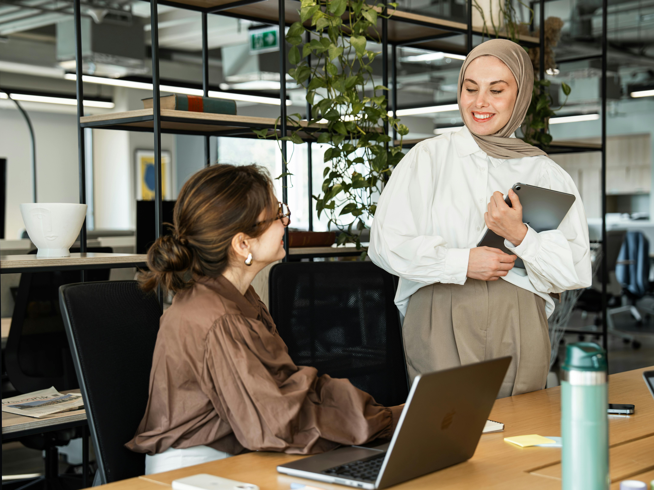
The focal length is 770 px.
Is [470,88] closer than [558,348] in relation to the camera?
Yes

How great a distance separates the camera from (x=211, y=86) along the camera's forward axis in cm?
877

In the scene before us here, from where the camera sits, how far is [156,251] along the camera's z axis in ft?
4.57

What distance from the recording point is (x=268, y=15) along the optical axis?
3122 mm

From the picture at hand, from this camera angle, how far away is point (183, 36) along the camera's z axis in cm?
860

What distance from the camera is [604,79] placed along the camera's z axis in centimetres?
392

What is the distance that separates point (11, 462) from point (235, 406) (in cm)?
307

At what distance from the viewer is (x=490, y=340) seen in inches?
69.3

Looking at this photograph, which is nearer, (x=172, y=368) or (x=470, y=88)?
(x=172, y=368)

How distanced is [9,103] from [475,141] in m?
9.78

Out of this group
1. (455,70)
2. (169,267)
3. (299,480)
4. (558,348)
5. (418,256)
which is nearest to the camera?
(299,480)

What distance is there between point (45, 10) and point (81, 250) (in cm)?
476

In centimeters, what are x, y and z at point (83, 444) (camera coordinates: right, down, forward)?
(-87, 71, 275)

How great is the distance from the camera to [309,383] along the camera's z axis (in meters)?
1.27

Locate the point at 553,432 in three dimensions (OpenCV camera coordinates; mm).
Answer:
(417, 344, 1402)

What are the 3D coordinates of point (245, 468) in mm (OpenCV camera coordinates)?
(-125, 344, 1182)

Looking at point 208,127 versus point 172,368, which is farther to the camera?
point 208,127

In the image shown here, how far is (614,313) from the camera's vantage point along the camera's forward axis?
358 inches

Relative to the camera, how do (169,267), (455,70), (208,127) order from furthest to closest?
(455,70)
(208,127)
(169,267)

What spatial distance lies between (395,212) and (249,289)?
18.1 inches

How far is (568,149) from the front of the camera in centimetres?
406

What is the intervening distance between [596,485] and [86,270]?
8.79 feet

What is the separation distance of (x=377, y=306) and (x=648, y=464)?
0.81 metres
